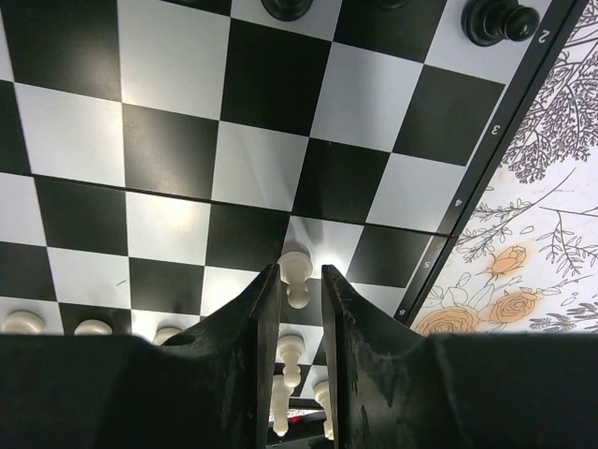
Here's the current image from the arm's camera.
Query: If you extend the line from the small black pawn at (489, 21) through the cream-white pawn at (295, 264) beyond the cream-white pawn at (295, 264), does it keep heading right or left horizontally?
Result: left
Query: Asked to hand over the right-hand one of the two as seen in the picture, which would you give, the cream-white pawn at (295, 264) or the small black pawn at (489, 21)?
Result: the small black pawn
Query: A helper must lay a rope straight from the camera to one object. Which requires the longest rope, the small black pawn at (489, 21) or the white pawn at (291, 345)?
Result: the white pawn
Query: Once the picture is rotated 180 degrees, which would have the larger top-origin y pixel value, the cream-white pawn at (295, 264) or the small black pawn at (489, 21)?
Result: the small black pawn
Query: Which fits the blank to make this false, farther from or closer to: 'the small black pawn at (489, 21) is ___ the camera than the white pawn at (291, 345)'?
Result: farther from
